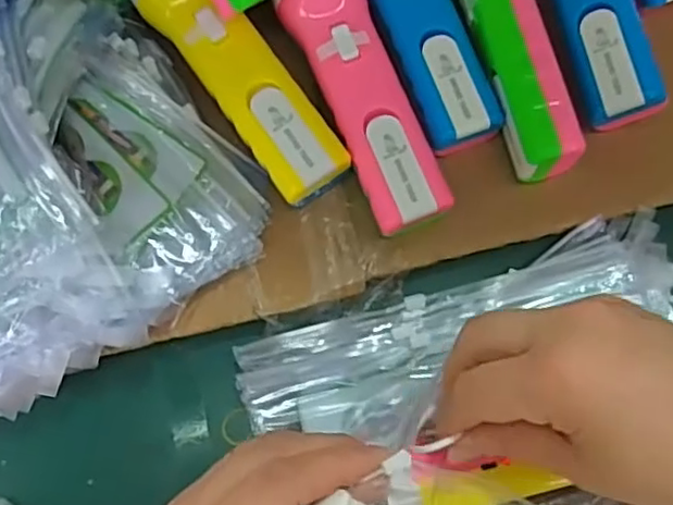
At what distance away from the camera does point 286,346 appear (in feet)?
1.26

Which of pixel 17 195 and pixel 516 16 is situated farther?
pixel 516 16

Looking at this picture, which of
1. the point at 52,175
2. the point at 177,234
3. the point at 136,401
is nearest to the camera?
the point at 52,175

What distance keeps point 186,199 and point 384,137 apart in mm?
111

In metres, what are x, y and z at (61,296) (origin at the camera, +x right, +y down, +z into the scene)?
(-0.134, 0.021, 0.339)

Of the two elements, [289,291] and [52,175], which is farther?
[289,291]

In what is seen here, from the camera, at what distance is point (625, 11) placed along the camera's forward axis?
1.227 feet

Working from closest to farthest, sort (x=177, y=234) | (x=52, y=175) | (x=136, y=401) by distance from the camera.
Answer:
(x=52, y=175) < (x=177, y=234) < (x=136, y=401)

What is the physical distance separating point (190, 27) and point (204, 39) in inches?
0.41

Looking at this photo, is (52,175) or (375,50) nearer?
(52,175)

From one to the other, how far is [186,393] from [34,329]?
96 millimetres

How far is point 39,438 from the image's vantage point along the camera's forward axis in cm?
39.3

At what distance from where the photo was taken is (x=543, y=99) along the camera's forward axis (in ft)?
1.18

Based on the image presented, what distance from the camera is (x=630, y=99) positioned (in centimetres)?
36.6

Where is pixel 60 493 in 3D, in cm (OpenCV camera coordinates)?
(-15.6, 13.6, 39.5)

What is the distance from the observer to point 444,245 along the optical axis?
0.39 m

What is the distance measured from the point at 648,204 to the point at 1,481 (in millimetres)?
394

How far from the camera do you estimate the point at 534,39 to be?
37.1 centimetres

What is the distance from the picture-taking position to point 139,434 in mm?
402

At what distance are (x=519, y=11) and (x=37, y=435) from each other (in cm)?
35.9

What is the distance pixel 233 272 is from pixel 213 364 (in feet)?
0.19

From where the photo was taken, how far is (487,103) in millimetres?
379

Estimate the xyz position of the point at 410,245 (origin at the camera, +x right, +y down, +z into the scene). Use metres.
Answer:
(0.042, -0.004, 0.391)
